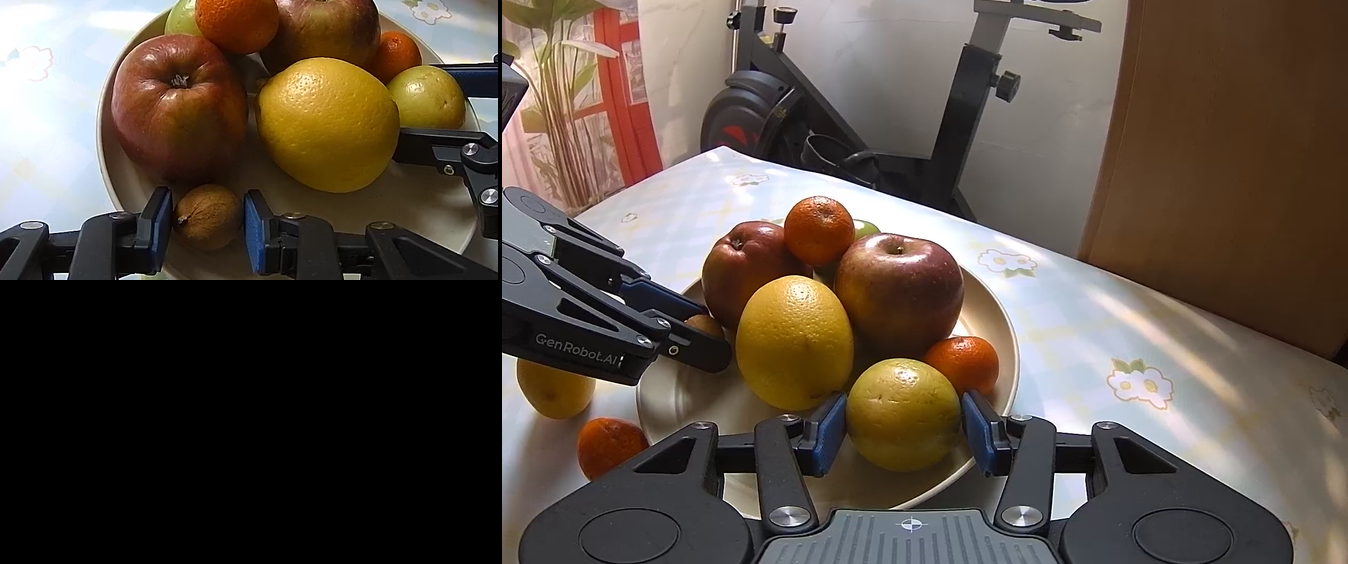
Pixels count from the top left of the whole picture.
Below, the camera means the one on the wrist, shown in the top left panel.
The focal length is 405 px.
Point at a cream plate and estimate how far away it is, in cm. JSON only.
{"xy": [126, 169], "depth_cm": 16.9}
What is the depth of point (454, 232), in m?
0.152
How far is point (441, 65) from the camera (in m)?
0.196
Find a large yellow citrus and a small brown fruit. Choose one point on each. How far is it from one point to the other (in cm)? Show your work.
Large yellow citrus: pixel (327, 125), depth: about 14.9 cm
Small brown fruit: pixel (207, 216), depth: about 13.8 cm
Gap in the image plane: about 5.5 cm
Depth gap = 14.9 - 13.8 = 1.1 cm
Straight-line distance = sqrt(gap in the image plane^2 + depth gap^2) = sqrt(5.5^2 + 1.1^2) = 5.6 cm
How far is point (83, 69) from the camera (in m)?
0.233
